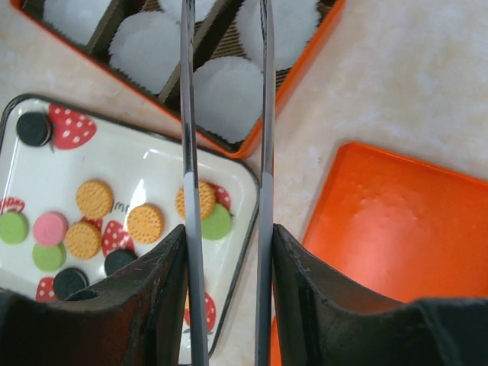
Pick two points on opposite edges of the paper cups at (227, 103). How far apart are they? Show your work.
True size ≈ 9.2 cm
Opposite edges: (227, 56), (227, 140)
Apparent size = 140 - 56 = 84 px
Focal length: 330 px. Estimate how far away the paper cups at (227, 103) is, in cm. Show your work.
Distance = focal length * true size / apparent size = 330 * 9.2 / 84 = 36.1 cm
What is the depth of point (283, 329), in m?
0.101
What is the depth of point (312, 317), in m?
0.066
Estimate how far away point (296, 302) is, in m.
0.081
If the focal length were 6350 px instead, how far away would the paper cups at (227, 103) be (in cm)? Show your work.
Distance = focal length * true size / apparent size = 6350 * 9.2 / 84 = 695.5 cm
